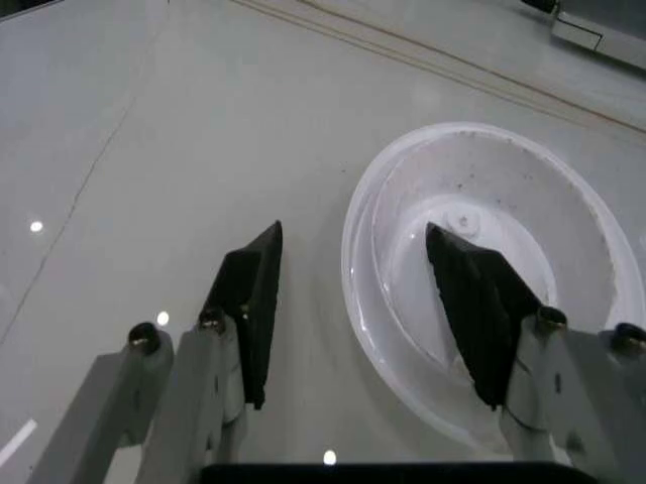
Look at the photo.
Need the camera-distance difference: point (x=499, y=43) minus point (x=263, y=137).
3.8 inches farther.
Is point (x=33, y=251) more distant from the camera than 10 inches? True or false?
False
How far away does point (x=370, y=69) sit from the point where this was shot?
8.6 inches or so.
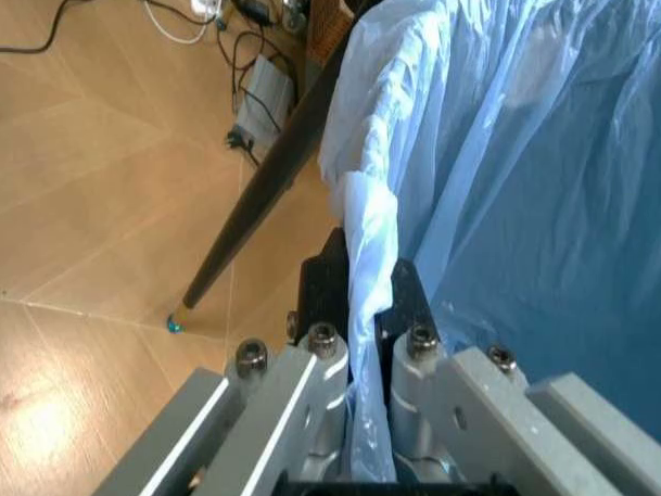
Is point (x=116, y=157) more distant from the camera than 22 inches? True or false?
True
How far away does point (x=37, y=47) sit from the point where this was shot?
31.3 inches or so.
